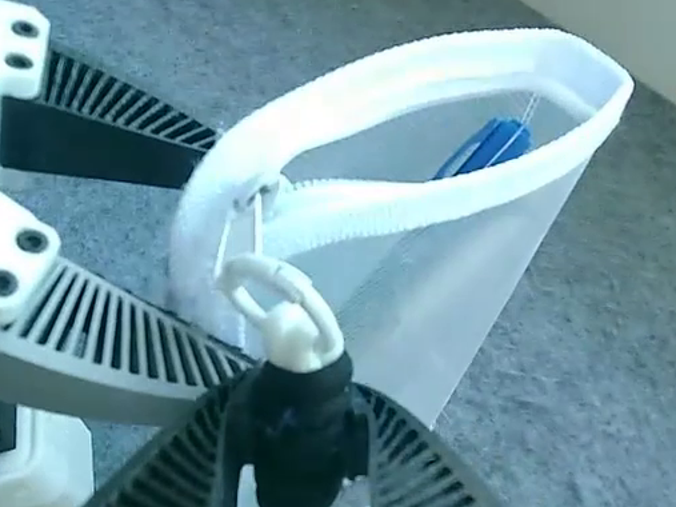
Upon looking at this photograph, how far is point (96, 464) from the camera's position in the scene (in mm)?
287

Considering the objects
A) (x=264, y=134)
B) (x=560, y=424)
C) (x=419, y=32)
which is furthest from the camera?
(x=419, y=32)

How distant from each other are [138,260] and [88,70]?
204 millimetres

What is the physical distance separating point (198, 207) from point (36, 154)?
5.2 centimetres

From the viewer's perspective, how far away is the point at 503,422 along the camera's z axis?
0.315 meters

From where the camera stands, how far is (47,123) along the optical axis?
15.6cm

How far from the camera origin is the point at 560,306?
0.362 meters

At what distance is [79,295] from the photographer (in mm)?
125

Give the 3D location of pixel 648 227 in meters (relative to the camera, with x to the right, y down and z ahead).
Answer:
(0.209, -0.017, 0.407)

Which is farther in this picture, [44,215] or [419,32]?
[419,32]

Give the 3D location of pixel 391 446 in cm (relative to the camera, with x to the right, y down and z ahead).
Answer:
(0.9, 3.3, 10.3)

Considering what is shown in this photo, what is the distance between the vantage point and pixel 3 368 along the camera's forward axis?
0.368 feet

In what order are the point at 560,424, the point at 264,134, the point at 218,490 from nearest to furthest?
the point at 218,490 → the point at 264,134 → the point at 560,424

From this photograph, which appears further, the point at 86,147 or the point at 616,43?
the point at 616,43

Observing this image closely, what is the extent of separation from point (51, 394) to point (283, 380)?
0.046m

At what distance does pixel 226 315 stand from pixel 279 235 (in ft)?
0.078

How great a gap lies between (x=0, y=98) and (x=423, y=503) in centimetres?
13.2

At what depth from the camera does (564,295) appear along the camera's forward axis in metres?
0.367

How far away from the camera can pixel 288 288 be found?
111mm

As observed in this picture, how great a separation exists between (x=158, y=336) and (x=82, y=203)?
278 millimetres

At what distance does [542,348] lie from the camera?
1.129 feet

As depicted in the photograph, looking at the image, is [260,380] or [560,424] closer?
[260,380]

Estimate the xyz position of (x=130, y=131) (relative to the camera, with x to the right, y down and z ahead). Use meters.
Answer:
(-0.057, -0.033, 0.167)
